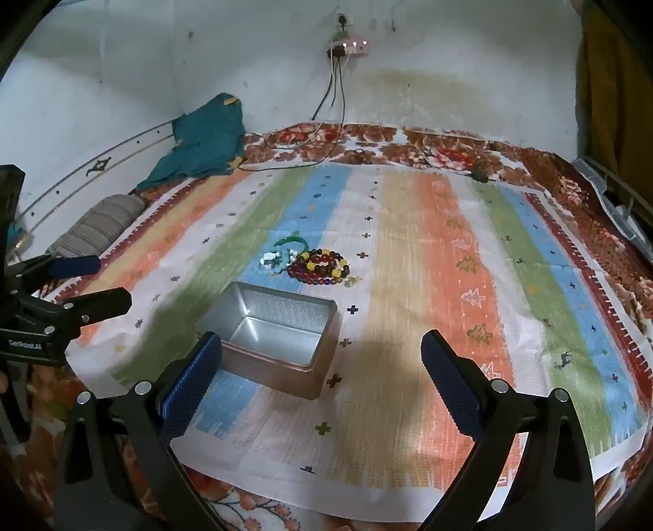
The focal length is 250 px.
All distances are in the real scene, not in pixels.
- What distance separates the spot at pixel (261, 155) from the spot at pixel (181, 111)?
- Around 732mm, point to point.
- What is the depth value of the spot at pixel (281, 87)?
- It's about 926mm away.
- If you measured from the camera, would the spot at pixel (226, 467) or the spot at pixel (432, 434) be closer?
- Closer: the spot at pixel (226, 467)
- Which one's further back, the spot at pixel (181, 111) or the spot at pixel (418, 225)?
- The more distant is the spot at pixel (181, 111).
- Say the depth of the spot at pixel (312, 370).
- Estimated at 213mm.
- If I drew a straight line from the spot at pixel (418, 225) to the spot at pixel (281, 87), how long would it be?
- It comes to 941mm.
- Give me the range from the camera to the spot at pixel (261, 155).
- Roughly 927mm from the viewpoint.
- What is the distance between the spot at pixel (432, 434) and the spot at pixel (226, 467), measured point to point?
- About 200mm apart.
